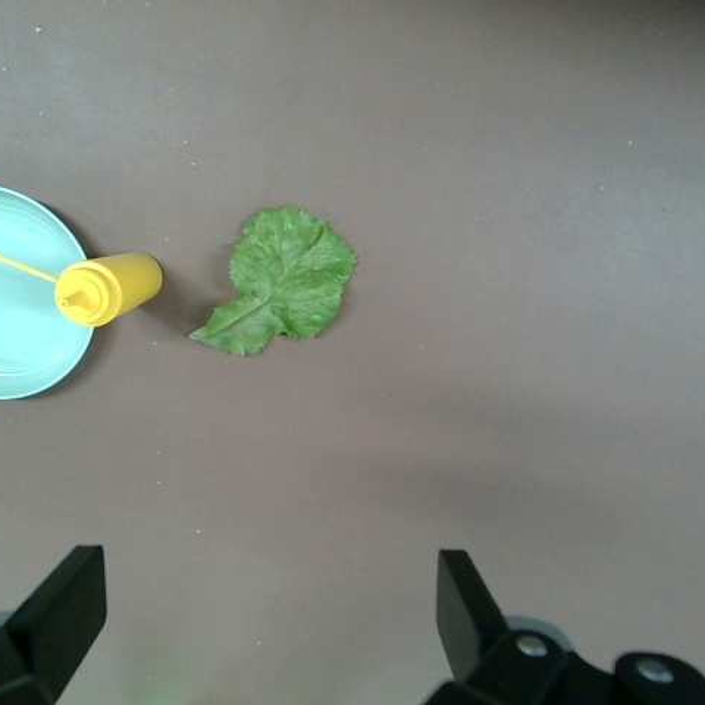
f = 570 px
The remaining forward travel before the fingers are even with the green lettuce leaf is 38.6 cm.
